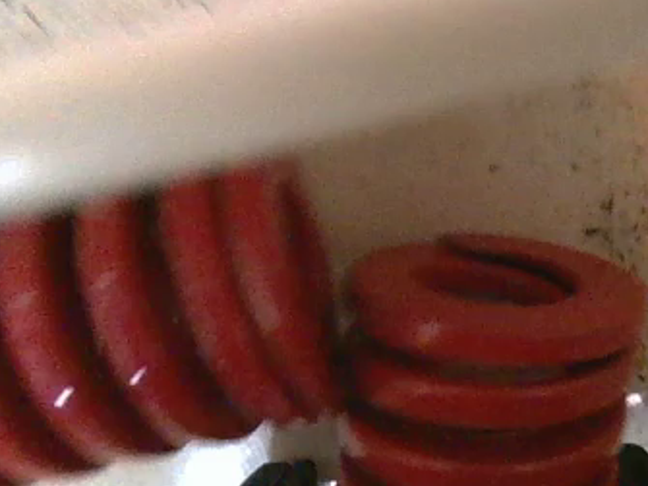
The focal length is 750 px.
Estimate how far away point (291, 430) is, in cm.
9.2
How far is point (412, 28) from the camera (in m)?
0.09
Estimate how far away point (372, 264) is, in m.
0.08
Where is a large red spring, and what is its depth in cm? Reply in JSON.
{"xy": [496, 345], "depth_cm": 6.9}
